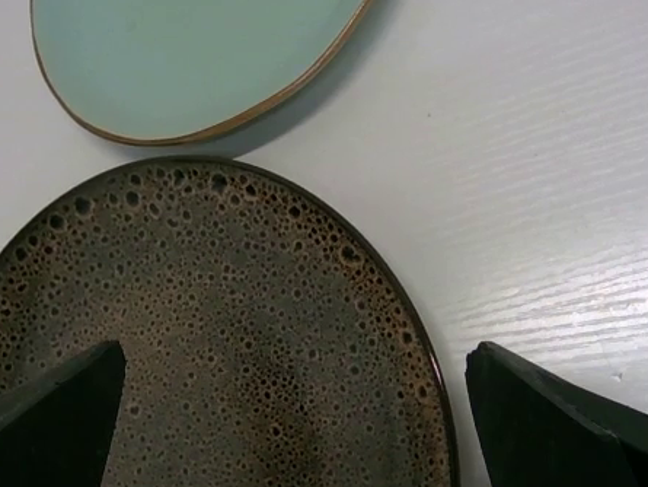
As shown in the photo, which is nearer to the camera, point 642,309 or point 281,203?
point 642,309

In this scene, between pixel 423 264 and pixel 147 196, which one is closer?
pixel 423 264

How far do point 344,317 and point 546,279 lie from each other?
7.0cm

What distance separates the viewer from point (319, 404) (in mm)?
206

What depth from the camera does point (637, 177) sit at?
0.191 metres

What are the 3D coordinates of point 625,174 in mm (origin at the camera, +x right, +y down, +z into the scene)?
(100, -23, 193)

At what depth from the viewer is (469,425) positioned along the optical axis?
0.630 feet

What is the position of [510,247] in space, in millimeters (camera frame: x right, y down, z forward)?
(65, 1, 201)

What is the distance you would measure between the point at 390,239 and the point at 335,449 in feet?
0.260

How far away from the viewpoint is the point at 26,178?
29.7 centimetres

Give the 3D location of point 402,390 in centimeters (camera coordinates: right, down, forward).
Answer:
(2.6, 4.9, 18.9)

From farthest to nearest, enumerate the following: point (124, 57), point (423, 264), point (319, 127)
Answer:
point (124, 57)
point (319, 127)
point (423, 264)

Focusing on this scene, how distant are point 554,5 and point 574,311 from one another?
4.40 inches

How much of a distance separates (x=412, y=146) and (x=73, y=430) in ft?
0.518

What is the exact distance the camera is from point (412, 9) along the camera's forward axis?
0.235 m

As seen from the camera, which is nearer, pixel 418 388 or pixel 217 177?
pixel 418 388

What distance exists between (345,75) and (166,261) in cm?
10.8

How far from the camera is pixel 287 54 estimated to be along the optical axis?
0.246m

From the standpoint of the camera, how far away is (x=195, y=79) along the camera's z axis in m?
0.263

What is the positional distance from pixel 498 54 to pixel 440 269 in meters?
0.083

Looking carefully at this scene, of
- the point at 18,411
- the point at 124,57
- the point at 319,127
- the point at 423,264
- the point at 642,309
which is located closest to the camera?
the point at 18,411

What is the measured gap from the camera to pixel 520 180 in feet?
0.672

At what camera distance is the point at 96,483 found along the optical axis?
0.125 metres
